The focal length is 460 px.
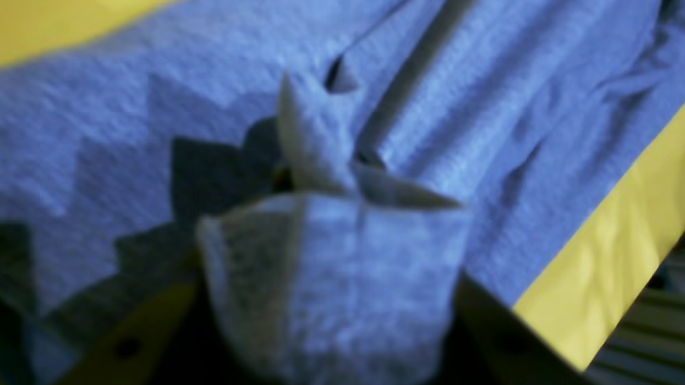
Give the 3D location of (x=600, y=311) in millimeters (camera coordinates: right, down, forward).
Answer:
(158, 74, 288)

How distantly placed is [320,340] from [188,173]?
81 mm

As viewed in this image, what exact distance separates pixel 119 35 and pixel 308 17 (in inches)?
2.58

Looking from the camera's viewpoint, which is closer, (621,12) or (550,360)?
(550,360)

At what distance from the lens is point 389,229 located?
0.265 feet

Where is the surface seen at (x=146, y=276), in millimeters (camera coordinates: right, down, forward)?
(-54, 23, 123)

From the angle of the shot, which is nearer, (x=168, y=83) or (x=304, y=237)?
(x=304, y=237)

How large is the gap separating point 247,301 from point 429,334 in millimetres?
32

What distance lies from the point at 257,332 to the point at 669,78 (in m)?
0.32

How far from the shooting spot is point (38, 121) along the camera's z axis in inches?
4.67

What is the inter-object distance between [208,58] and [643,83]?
26.2cm

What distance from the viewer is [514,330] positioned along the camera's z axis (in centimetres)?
7.3

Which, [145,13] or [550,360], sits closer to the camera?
[550,360]

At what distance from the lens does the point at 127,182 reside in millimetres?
132

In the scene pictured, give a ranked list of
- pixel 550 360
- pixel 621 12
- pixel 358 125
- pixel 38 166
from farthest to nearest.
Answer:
pixel 621 12, pixel 358 125, pixel 38 166, pixel 550 360

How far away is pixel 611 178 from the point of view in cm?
27.1

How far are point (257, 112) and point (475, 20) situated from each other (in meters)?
0.11

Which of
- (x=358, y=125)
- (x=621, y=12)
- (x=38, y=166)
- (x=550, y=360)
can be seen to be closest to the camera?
(x=550, y=360)

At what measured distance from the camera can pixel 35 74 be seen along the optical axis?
0.12 m

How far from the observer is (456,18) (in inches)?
7.81

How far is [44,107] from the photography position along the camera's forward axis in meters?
0.12

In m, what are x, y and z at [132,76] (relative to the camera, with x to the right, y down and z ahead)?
(-0.062, -0.034, 0.132)

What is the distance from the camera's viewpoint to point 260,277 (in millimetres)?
80
